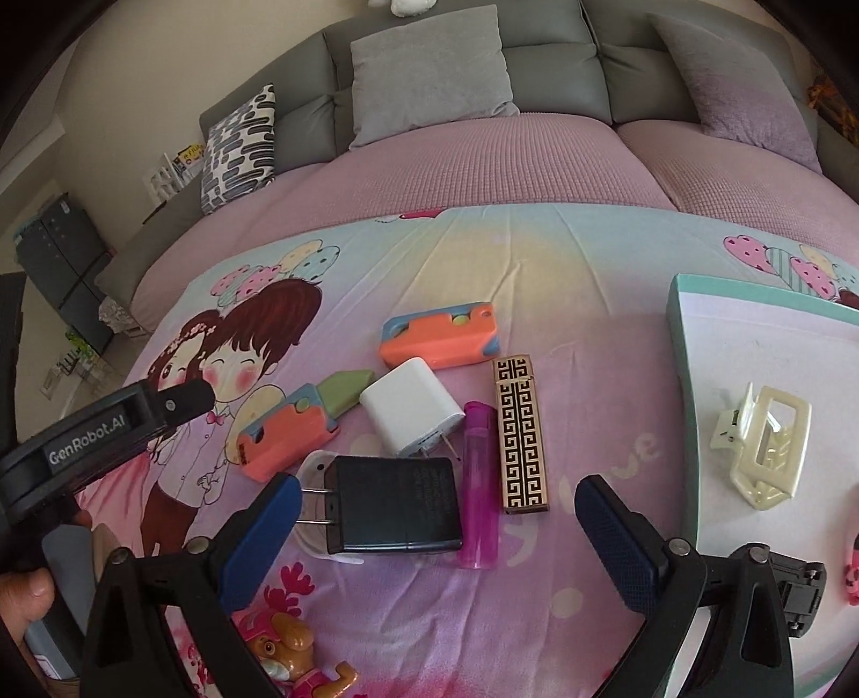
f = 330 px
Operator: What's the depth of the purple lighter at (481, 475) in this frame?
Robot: 14.3 cm
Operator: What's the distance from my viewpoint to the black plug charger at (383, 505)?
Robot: 11.8 cm
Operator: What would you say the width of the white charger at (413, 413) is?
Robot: 4.0 cm
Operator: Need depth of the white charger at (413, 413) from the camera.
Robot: 16.0 cm
